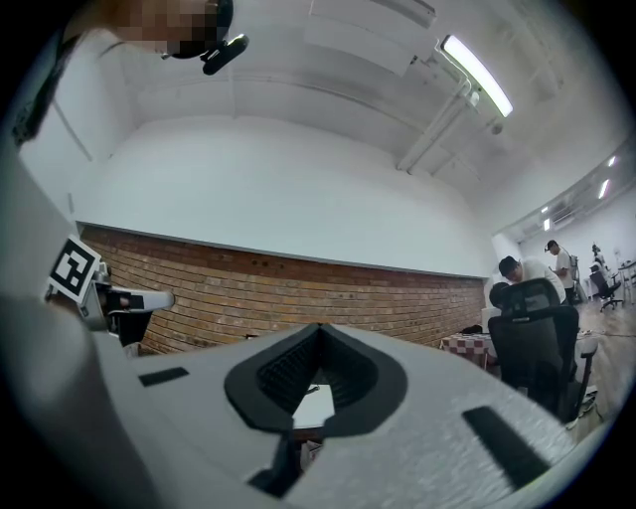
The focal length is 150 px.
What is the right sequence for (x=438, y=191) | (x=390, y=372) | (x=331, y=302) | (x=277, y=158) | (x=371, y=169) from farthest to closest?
1. (x=438, y=191)
2. (x=371, y=169)
3. (x=277, y=158)
4. (x=331, y=302)
5. (x=390, y=372)

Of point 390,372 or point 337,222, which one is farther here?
point 337,222

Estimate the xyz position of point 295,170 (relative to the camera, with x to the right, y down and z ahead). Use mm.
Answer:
(-206, -704, 1215)

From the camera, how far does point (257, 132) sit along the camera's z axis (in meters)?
1.299

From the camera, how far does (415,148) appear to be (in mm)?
1373

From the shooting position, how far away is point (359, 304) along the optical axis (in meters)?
1.082

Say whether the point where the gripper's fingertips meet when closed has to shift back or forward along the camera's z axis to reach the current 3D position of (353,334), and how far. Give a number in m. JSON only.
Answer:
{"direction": "back", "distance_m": 0.018}

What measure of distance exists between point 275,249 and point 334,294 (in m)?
0.527

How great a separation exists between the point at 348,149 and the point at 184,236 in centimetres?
180.1

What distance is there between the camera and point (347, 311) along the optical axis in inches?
40.94

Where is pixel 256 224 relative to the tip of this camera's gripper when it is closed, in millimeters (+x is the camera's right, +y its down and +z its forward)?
(-413, -233, 854)

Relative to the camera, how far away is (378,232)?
1192mm

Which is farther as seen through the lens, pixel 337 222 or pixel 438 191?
pixel 438 191

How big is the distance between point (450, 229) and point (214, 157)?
9.005 feet

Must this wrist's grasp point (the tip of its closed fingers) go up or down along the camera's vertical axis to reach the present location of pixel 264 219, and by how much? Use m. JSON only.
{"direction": "up", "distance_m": 0.271}

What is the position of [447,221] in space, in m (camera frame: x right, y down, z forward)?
(1.687, -0.389, 1.597)

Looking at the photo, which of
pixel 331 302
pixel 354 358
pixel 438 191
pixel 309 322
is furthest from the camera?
pixel 438 191

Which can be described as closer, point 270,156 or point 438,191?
point 270,156

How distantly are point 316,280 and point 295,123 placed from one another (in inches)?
73.51

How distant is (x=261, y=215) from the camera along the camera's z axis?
38.99 inches

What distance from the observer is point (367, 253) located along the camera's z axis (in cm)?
109.3

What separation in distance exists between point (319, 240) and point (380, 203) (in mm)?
748

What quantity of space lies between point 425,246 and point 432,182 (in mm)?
1336

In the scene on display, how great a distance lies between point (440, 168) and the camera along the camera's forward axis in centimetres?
180.5

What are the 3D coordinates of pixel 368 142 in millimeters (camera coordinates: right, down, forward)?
(657, -1452, 1705)

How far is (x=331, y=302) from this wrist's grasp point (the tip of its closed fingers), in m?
0.987

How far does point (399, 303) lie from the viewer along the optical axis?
1166 millimetres
